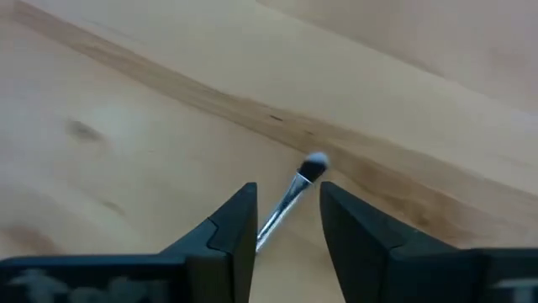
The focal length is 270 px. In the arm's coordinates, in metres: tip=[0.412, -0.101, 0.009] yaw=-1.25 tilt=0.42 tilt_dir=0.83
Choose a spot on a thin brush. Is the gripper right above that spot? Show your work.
Thin brush: at (296, 189)
Going straight down, the gripper lands at: (297, 190)
Offset right in the image ≈ -0.001 m
Offset up in the image ≈ 0.000 m
Image right, in the arm's axes = (cos(yaw), sin(yaw)) = (cos(-1.25), sin(-1.25)) = (0.315, -0.949)
Image up, in the arm's axes = (-sin(yaw), cos(yaw)) = (0.949, 0.315)
Move = offset right * image right + offset up * image up = -0.001 * (0.315, -0.949) + 0.000 * (0.949, 0.315) = (0.000, 0.001) m
New position = tip + move = (0.412, -0.101) + (0.000, 0.001) = (0.412, -0.100) m
Distance to move = sqrt(0.000^2 + 0.001^2) = 0.001 m
Lined up (within 0.02 m)? 0.001 < 0.02, so yes
